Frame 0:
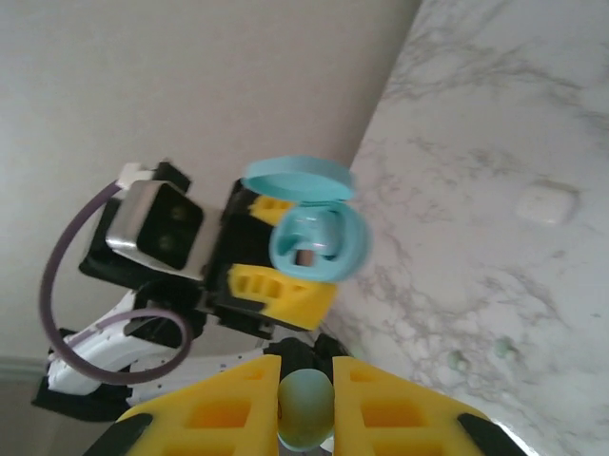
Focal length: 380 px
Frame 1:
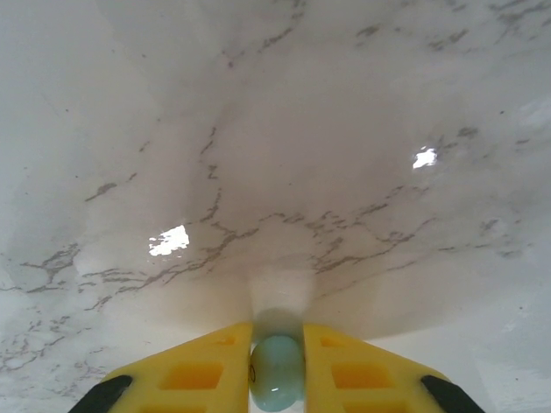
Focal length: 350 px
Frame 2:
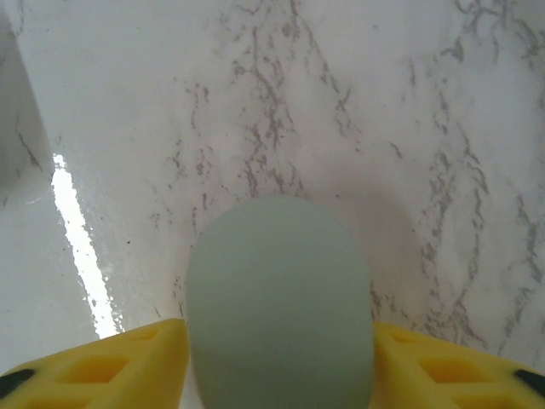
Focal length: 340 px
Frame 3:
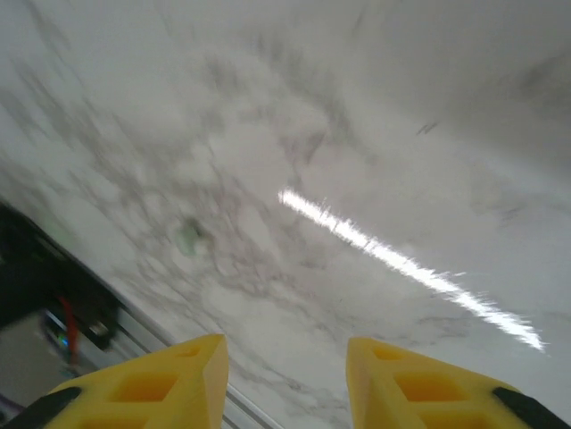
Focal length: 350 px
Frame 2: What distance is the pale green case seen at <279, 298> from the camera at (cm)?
7 cm
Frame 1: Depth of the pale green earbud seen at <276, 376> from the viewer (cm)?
8 cm
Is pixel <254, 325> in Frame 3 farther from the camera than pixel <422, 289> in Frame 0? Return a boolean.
false
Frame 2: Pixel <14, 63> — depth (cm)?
10 cm
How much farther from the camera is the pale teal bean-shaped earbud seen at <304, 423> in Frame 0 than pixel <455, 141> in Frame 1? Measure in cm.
2 cm
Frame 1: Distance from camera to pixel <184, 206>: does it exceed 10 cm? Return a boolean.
false
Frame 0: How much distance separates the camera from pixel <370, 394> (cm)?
7 cm
